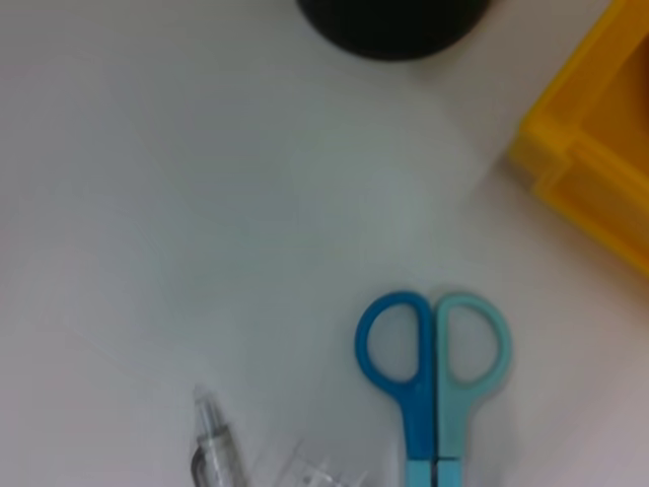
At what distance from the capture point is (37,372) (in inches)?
8.36

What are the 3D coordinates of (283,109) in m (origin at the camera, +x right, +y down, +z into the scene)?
(-0.018, -0.050, 0.225)

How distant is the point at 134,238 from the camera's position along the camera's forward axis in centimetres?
21.9

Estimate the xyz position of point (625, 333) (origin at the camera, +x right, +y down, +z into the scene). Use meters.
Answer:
(0.099, 0.030, 0.208)

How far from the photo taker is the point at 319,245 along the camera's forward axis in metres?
0.217

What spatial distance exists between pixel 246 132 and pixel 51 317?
0.094 metres

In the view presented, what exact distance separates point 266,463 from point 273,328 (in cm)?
4.4

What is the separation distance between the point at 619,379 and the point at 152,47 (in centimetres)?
20.2

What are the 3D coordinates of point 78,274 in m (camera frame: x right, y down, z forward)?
(-0.089, 0.010, 0.218)

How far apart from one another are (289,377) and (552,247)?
101 mm

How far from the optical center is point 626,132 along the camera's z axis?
217 millimetres

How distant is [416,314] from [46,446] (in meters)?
0.132

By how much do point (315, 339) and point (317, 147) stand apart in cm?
6.9

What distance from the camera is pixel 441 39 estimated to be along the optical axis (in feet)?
0.709

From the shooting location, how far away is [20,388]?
0.212m

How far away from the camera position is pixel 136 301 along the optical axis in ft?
0.707

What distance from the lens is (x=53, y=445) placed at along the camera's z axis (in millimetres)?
208

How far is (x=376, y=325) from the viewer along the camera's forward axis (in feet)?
0.692
